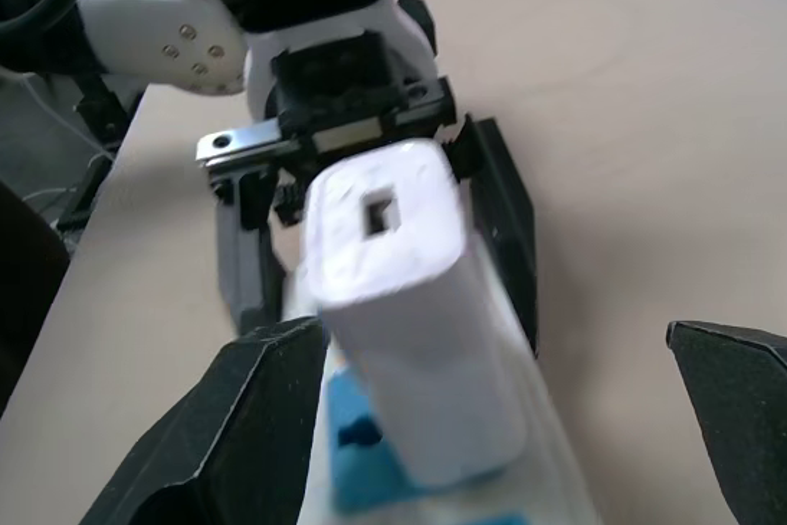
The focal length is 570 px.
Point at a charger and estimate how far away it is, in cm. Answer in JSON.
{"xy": [410, 309], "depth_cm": 9.4}
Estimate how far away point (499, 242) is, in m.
0.167
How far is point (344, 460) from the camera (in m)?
0.124
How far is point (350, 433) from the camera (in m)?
0.128
